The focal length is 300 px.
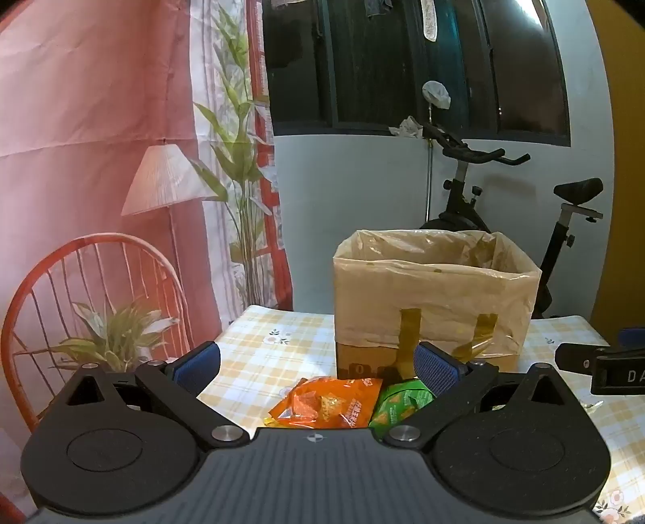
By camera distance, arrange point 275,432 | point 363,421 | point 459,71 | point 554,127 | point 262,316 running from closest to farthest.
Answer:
point 275,432
point 363,421
point 262,316
point 554,127
point 459,71

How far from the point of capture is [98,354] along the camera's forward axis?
1.207ft

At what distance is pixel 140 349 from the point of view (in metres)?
0.458

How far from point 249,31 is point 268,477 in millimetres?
1018

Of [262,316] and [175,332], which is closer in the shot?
[175,332]

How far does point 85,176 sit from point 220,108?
0.406m

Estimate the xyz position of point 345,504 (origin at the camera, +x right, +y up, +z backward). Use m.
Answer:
(0.005, -0.039, -0.040)

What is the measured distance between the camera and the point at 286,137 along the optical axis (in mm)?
1203

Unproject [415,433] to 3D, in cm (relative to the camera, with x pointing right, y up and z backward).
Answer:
(2.2, -3.6, -5.8)

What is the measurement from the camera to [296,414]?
376mm

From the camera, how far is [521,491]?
3.4 centimetres

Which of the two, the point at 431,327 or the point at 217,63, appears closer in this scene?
the point at 431,327

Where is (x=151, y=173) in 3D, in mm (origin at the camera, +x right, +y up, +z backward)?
(-294, 179, -460)

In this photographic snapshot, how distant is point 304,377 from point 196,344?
27.5 centimetres

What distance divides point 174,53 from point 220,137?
24.5cm

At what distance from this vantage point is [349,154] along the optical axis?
1.404 metres

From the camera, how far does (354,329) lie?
17.09 inches

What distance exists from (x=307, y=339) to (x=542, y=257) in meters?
1.329

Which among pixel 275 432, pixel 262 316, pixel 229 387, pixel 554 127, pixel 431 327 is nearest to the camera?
pixel 275 432

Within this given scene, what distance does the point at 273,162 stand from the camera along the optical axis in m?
0.910

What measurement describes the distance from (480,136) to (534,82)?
1.669ft

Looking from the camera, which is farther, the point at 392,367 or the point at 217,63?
the point at 217,63

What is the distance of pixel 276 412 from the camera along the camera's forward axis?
0.378m
